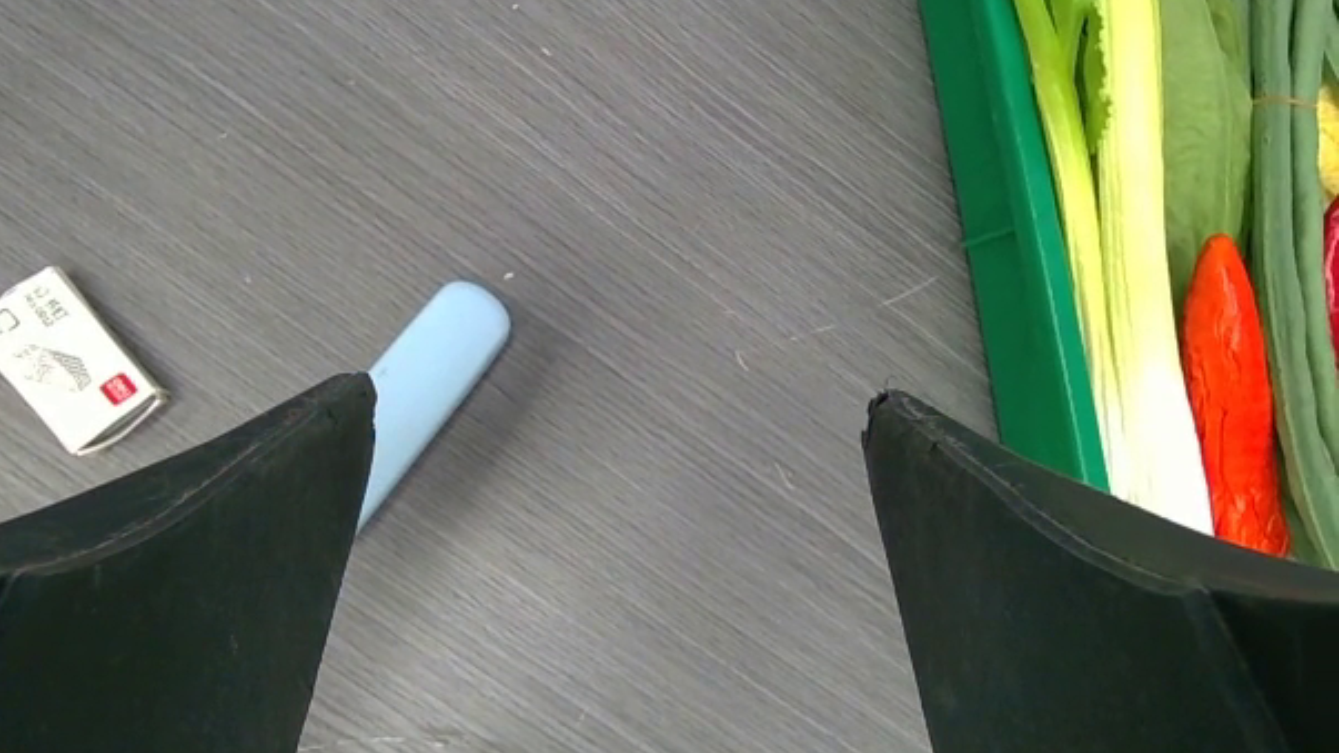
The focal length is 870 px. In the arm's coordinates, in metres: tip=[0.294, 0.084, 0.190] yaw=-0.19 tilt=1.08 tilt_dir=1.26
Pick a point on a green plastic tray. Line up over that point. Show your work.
Green plastic tray: at (1031, 332)
Where the gripper would land: (515, 439)
Gap right in the picture: about 0.188 m
Gap up in the picture: about 0.041 m
Picture right, in the arm's axes = (cos(yaw), sin(yaw)) = (cos(-0.19), sin(-0.19)) = (0.982, -0.189)
Picture up, in the arm's axes = (-sin(yaw), cos(yaw)) = (0.189, 0.982)
Move = gap right * picture right + gap up * picture up = 0.188 * (0.982, -0.189) + 0.041 * (0.189, 0.982) = (0.192, 0.005) m
Target = tip + move = (0.294, 0.084) + (0.192, 0.005) = (0.486, 0.089) m
Distance to move = sqrt(0.192^2 + 0.005^2) = 0.192 m
Lined up already (within 0.02 m)? 0.192 >= 0.02, so no
